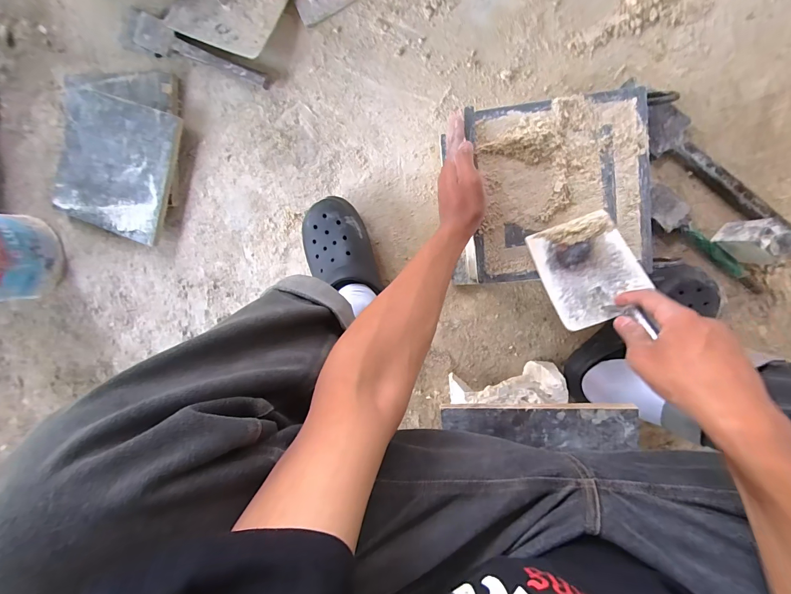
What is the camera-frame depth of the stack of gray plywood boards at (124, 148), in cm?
68.1
